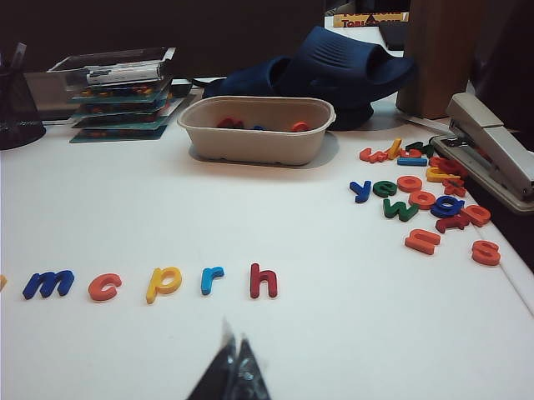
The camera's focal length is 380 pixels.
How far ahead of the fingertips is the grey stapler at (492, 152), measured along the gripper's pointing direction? 0.285 meters.
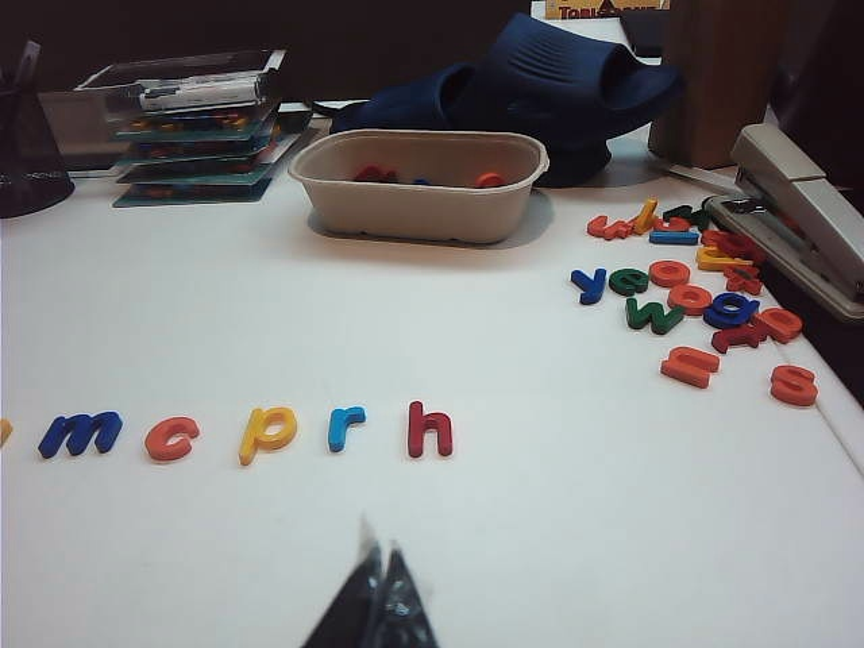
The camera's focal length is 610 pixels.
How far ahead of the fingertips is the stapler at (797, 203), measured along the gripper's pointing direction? 0.298 meters.
